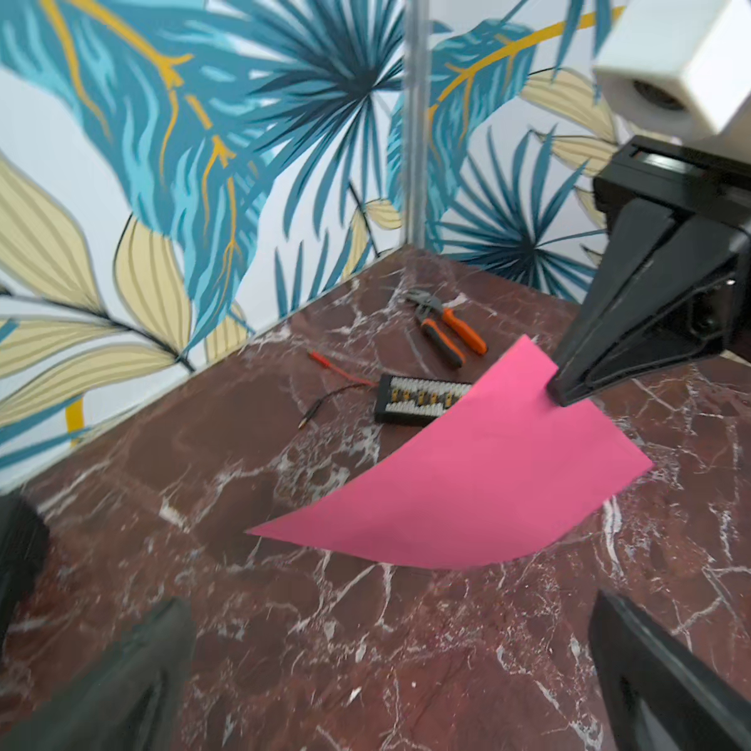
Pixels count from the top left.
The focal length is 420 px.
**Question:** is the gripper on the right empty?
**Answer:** No, it's holding a pink sheet.

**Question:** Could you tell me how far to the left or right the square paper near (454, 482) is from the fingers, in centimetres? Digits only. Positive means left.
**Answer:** -3.2

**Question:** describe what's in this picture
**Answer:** A black robot gripper holds a pink sheet of paper over a dark reddish marble surface, with orange-handled pliers and a small board with red and black wires behind it, against leaf-patterned walls.

